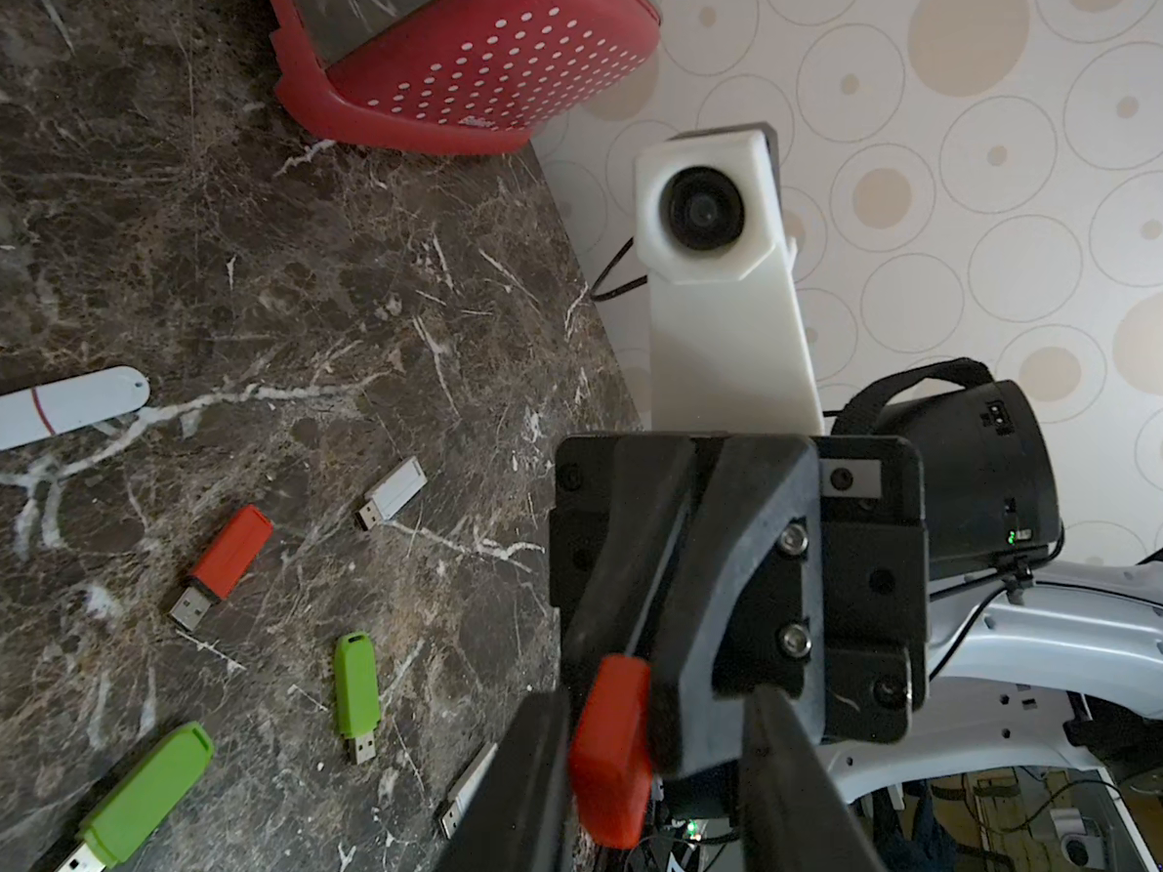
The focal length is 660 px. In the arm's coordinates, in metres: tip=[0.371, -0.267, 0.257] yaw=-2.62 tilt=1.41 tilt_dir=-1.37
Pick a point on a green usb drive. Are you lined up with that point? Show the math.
Green usb drive: pixel (162, 779)
Spot straight below the gripper: (652, 727)
Gap right in the image ≈ 0.068 m (measured in the arm's xy plane; from this camera angle, the point appears left of the landing spot)
Gap up in the image ≈ 0.028 m (measured in the arm's xy plane; from this camera angle, the point appears below the landing spot)
Image right, in the arm's axes = (cos(yaw), sin(yaw)) = (cos(-2.62), sin(-2.62)) = (-0.867, -0.498)
Image up, in the arm's axes = (-sin(yaw), cos(yaw)) = (0.498, -0.867)
Move = gap right · image right + gap up · image up = 0.068 · (-0.867, -0.498) + 0.028 · (0.498, -0.867) = (-0.045, -0.058) m
Target = tip + move = (0.371, -0.267) + (-0.045, -0.058) = (0.326, -0.325) m
Distance to move = √((-0.045)² + (-0.058)²) = 0.073 m
Lined up (within 0.02 m)? 0.073 ≥ 0.02, so no
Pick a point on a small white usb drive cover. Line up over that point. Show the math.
Small white usb drive cover: pixel (64, 405)
Spot straight below the gripper: (652, 727)
Gap right in the image ≈ -0.023 m
Gap up in the image ≈ 0.124 m
Image right, in the arm's axes = (cos(yaw), sin(yaw)) = (cos(-2.62), sin(-2.62)) = (-0.867, -0.498)
Image up, in the arm's axes = (-sin(yaw), cos(yaw)) = (0.498, -0.867)
Move = gap right · image right + gap up · image up = -0.023 · (-0.867, -0.498) + 0.124 · (0.498, -0.867) = (0.082, -0.096) m
Target = tip + move = (0.371, -0.267) + (0.082, -0.096) = (0.453, -0.363) m
Distance to move = √(0.082² + (-0.096)²) = 0.126 m
Lined up already (within 0.02 m)? 0.126 ≥ 0.02, so no
